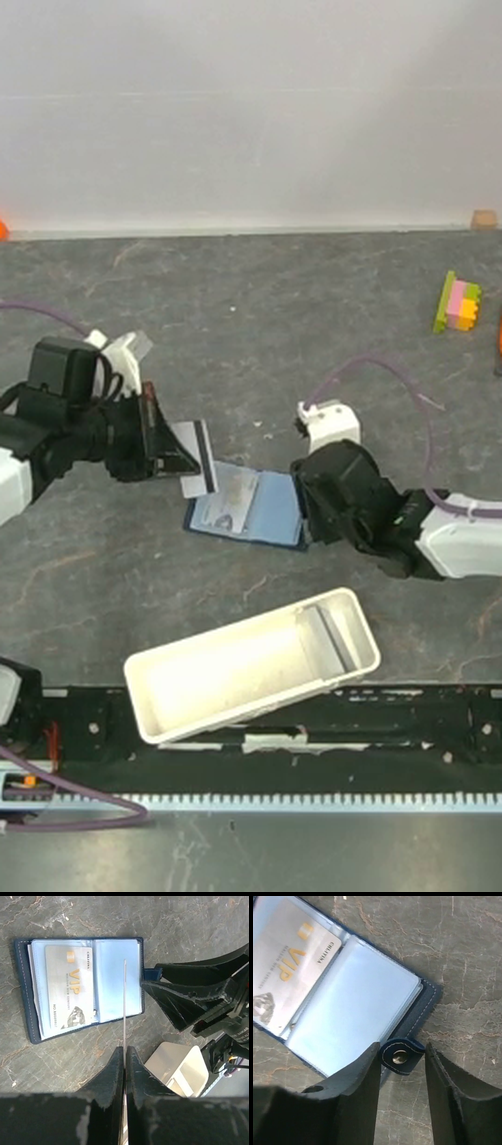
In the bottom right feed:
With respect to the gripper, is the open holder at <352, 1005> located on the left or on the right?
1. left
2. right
1. left
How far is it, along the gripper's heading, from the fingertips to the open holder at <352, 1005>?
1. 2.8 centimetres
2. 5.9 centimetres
1. 2.8 centimetres
